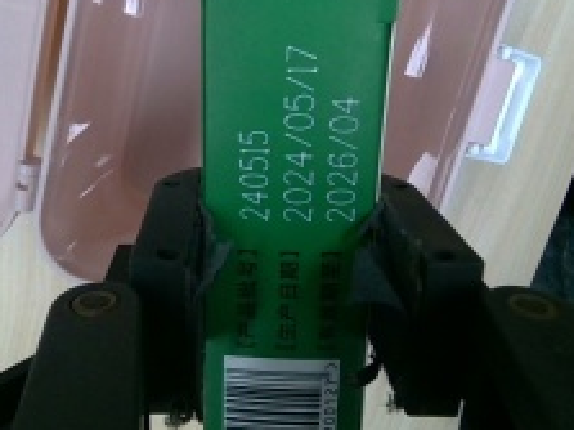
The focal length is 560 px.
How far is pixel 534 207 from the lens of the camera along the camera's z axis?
1.193 ft

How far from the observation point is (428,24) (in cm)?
32.9

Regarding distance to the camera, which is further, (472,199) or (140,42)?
(472,199)

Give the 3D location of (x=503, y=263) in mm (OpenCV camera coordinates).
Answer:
(136, 31, 372)

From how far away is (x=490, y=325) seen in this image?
0.073 meters

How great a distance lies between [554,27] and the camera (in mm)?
334

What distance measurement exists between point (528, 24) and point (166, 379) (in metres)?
0.328

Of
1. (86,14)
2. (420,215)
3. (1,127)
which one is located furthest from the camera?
(1,127)

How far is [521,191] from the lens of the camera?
360 millimetres

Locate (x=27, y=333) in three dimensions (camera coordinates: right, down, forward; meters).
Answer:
(-0.177, 0.081, 0.366)

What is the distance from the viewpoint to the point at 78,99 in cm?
27.8

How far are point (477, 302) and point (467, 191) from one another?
0.293 meters

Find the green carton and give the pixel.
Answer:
(297, 150)

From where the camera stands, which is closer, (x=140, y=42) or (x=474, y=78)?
(x=474, y=78)

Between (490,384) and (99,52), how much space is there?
0.274m

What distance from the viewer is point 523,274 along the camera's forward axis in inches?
14.77

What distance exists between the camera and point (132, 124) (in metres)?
0.330

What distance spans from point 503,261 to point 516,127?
0.153m
